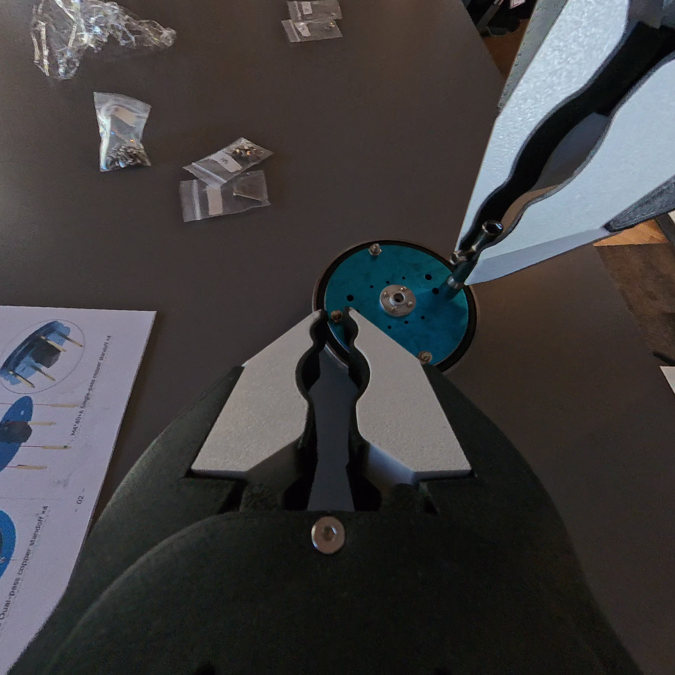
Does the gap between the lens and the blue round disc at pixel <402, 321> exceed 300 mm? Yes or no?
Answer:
no
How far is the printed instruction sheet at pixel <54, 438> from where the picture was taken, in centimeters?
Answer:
The printed instruction sheet at pixel <54, 438> sits about 15.0 cm away.
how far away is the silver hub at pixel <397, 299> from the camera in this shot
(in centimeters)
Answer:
The depth is 15.9 cm.
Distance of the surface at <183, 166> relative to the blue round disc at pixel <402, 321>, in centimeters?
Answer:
Close to 22.0 cm.
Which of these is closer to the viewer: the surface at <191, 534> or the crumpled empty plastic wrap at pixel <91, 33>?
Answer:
The surface at <191, 534> is nearer the lens.
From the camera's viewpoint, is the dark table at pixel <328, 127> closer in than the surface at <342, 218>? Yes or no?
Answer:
no
